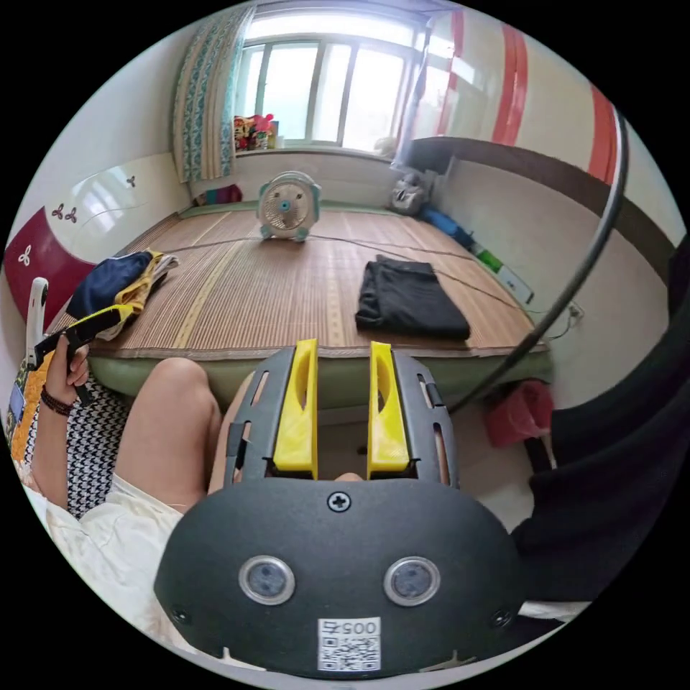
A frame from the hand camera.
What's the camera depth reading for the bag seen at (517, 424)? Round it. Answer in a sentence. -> The z-distance from the camera to the bag seen at (517, 424) is 0.76 m.
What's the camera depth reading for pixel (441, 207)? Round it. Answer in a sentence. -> In camera coordinates, pixel (441, 207) has a depth of 1.63 m.
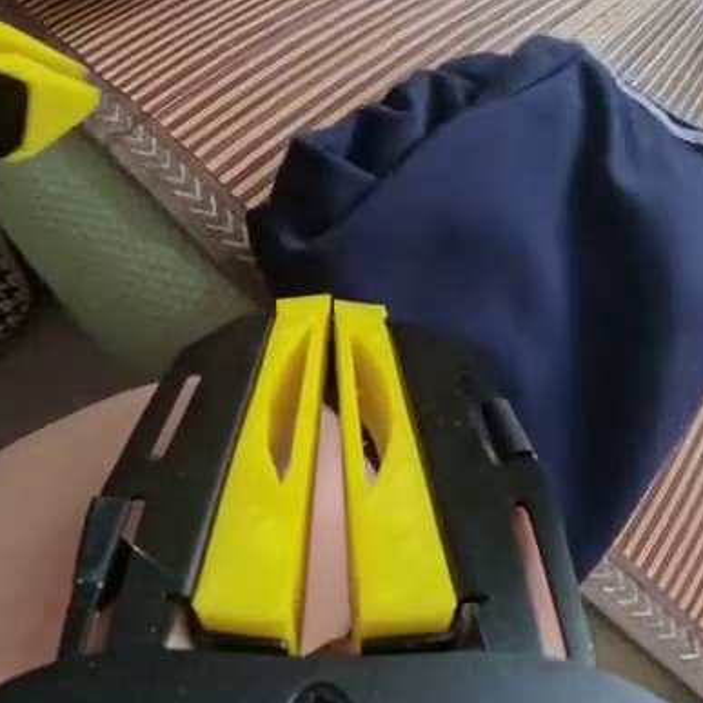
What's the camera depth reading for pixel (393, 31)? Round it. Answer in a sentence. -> The z-distance from the camera to pixel (393, 31) is 0.35 m.
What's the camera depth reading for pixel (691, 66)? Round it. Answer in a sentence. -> In camera coordinates, pixel (691, 66) has a depth of 0.43 m.
